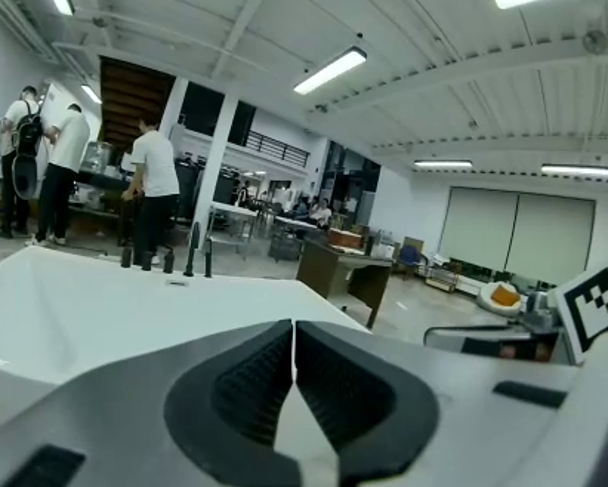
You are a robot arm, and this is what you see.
### What's the depth to the surface at [376, 85]? A rough figure will do.
I'd estimate 2.6 m.

### For this image, is the camera closer to the surface at [363, 14] or not, when compared with the surface at [400, 252]?
yes

### From the camera's viewpoint, is the surface at [164, 55] closer in than the surface at [435, 181]?
yes

### depth from camera for the surface at [227, 37]
A rough figure will do.
Its depth is about 2.0 m.

### What is the depth value of the surface at [448, 141]? A rough figure will do.
Approximately 3.6 m.

